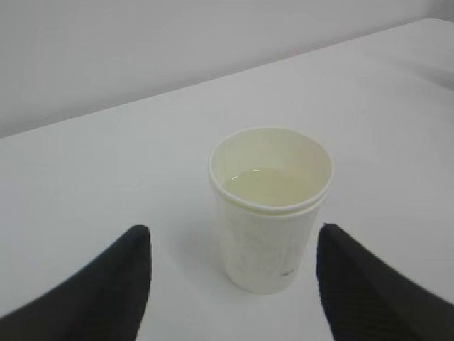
In the real world, the longest dimension of the cup is about 10.7 centimetres.
The cup is roughly 6.1 centimetres across.
The distance between the lens and the cup is 18.6 centimetres.
